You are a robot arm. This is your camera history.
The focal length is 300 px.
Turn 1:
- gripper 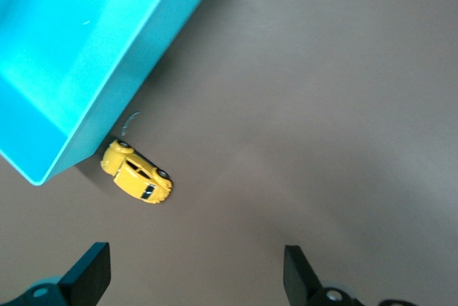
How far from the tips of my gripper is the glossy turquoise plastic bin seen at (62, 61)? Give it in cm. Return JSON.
{"answer_cm": 37.4}
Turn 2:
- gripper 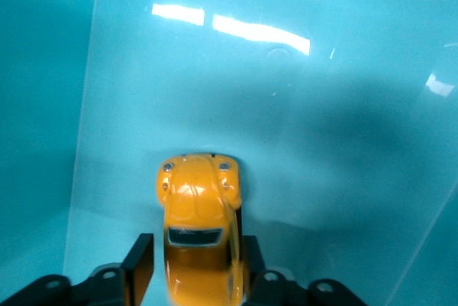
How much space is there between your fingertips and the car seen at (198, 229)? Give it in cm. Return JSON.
{"answer_cm": 2.8}
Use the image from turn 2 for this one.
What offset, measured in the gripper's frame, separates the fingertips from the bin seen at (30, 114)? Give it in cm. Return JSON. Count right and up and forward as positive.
{"right_cm": -8.5, "up_cm": 8.1, "forward_cm": -0.7}
